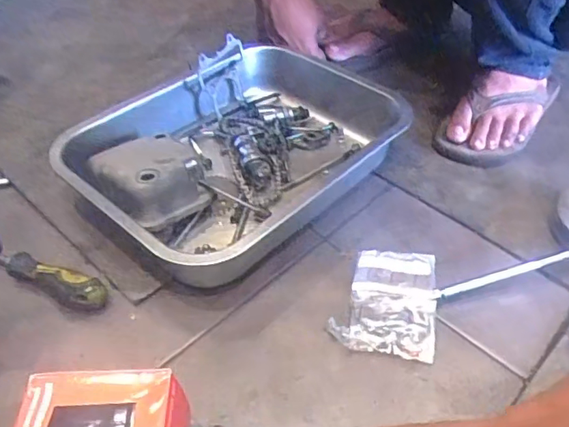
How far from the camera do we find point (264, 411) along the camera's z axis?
1.434 feet

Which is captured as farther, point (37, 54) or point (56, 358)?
point (37, 54)

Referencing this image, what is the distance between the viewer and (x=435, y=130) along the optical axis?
2.267ft

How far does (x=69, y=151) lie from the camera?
0.573m

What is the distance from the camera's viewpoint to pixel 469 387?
45.7 centimetres

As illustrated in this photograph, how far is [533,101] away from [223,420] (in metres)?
0.550

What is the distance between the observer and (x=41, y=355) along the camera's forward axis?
480 mm

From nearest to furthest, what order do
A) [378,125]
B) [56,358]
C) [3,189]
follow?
1. [56,358]
2. [3,189]
3. [378,125]

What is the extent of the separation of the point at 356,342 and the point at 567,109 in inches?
19.71

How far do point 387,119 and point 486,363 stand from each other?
0.346 m

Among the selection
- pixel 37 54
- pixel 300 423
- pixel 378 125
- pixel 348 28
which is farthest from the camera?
pixel 37 54

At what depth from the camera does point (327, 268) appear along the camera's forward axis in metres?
0.550

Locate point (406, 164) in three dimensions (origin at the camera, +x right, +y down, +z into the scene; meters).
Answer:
(0.152, -0.061, 0.667)

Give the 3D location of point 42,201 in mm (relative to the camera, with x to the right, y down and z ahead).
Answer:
(-279, -14, 621)

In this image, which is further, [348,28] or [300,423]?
[348,28]

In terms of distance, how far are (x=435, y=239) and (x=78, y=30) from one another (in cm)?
75.6

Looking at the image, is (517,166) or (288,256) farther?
(517,166)

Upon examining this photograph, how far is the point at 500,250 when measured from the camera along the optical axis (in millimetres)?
557

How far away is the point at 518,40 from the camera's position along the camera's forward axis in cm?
65.4

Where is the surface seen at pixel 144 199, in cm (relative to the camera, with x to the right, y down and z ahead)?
(-13.6, -1.4, 52.5)

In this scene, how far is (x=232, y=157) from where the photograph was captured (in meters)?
0.634

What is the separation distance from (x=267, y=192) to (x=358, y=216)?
0.108 metres

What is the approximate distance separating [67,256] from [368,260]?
12.18 inches
